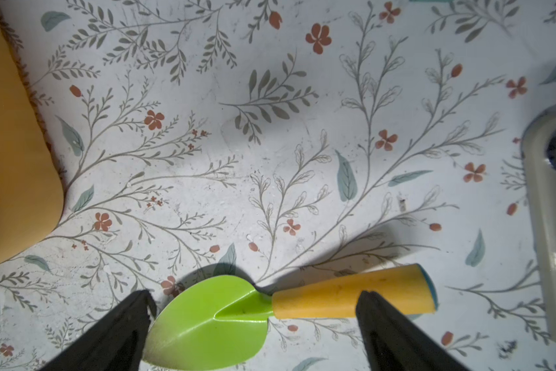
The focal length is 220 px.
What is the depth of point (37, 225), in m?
0.161
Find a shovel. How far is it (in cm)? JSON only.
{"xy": [208, 332], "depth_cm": 18.5}
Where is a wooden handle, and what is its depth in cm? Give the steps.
Position in the image: (328, 299)
Edges: (272, 303), (434, 287)
Span in pixels = sqrt((434 - 272)**2 + (303 - 287)**2) = 163 px
Actual span ~ 10.3 cm
Depth = focal length * actual span / span in pixels = 220 * 10.3 / 163 = 13.9 cm
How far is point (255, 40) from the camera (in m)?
0.158
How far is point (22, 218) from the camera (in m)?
0.148
